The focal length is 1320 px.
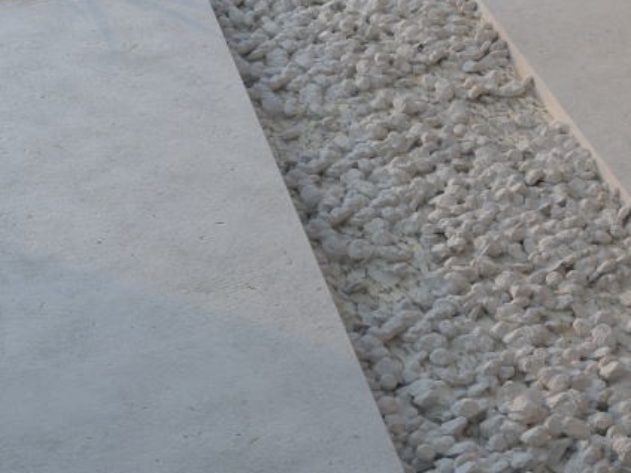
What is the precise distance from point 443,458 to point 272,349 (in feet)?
1.34

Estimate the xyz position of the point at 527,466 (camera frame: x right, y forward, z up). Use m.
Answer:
(0.40, 2.48, -0.44)

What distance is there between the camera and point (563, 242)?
10.1ft

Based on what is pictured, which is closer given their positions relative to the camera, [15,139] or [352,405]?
[352,405]

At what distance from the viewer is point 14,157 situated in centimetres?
314

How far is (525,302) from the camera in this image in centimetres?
289

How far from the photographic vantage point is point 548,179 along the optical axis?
3307mm

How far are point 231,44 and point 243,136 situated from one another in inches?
24.4

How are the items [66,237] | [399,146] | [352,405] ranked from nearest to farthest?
[352,405] < [66,237] < [399,146]

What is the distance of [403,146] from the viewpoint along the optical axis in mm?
3432

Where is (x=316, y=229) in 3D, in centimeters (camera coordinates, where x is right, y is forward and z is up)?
(0, 310, 2)

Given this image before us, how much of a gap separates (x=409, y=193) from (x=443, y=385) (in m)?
0.71

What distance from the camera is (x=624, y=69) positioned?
3.73m

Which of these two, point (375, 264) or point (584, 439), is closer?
point (584, 439)

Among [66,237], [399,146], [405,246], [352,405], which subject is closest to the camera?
[352,405]

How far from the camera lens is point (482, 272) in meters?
2.99

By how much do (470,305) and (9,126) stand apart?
4.01ft

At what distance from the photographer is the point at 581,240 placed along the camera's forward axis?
3071 millimetres

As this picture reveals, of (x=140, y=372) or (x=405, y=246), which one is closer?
(x=140, y=372)

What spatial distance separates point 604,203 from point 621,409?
2.50ft

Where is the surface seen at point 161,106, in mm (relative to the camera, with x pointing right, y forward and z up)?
(-386, 3353, 324)

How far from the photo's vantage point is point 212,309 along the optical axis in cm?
270

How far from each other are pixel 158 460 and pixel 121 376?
0.24 meters
